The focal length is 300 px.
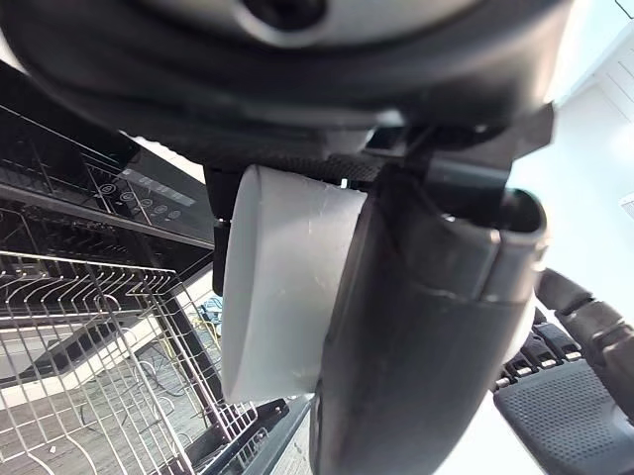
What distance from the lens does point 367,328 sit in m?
0.059

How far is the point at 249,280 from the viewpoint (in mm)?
92

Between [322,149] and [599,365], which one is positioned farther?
[599,365]

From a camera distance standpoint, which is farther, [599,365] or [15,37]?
[599,365]

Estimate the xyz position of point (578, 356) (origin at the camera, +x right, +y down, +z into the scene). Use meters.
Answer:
(0.166, 0.073, 0.197)

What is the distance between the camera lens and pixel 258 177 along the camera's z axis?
0.295ft

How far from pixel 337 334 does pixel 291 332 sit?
0.070ft

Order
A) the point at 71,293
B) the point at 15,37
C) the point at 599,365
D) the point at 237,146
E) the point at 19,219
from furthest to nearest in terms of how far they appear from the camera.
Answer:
the point at 71,293 > the point at 19,219 > the point at 599,365 > the point at 237,146 > the point at 15,37

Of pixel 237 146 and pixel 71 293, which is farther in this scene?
pixel 71 293

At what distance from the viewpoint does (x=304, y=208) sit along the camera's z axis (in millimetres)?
88

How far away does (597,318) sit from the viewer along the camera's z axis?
0.162 m

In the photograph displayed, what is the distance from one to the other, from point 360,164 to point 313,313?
4.7 cm

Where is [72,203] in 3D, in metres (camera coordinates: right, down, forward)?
(-0.256, -0.045, 0.300)

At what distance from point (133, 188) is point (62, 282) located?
0.720ft

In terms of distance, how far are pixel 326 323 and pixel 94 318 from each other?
584 mm

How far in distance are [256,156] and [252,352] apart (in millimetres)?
57

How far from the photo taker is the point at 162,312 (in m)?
0.613

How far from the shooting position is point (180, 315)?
624 millimetres

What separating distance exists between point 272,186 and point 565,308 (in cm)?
19.0

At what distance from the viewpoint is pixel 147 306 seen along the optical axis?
2.005 ft

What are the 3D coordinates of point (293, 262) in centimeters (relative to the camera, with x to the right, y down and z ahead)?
(-1.0, 0.4, 8.5)

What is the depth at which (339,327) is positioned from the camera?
0.068m

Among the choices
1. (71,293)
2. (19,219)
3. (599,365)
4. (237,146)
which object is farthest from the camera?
(71,293)
